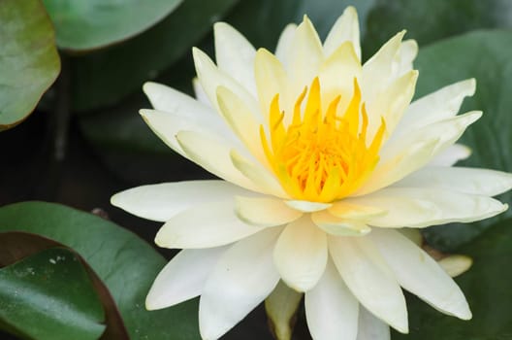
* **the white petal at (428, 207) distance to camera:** 11 in
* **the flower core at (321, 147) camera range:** 12 in
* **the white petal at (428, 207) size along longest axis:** 2 in
